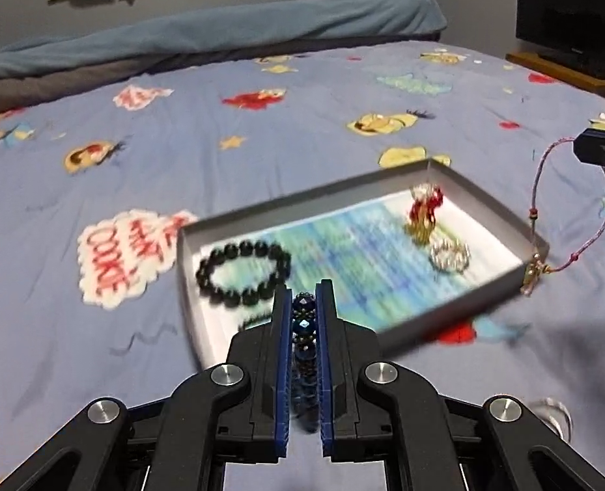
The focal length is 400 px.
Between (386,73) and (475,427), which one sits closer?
(475,427)

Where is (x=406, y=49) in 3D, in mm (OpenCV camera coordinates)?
(320, -595, 1093)

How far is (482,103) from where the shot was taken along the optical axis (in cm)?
68.8

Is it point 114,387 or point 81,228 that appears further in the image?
point 81,228

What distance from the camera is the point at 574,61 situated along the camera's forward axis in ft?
4.119

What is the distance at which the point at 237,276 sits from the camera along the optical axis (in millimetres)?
366

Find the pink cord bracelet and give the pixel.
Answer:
[576, 218]

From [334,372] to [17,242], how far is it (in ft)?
1.579

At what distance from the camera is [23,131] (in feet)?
2.259

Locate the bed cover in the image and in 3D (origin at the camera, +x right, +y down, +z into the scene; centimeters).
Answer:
(45,289), at (-25.7, 5.2, 34.3)

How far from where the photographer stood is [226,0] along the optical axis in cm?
193.9

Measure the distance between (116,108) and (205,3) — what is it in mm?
1555

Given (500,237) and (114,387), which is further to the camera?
(500,237)

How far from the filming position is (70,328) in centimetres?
30.8

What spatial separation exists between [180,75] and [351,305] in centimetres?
89.2

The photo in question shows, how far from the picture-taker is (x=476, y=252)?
0.361m

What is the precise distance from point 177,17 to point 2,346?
3.474 ft

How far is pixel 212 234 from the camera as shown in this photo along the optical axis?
0.396 m

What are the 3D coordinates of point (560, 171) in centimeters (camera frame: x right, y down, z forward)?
(35.7, -9.3, 46.5)
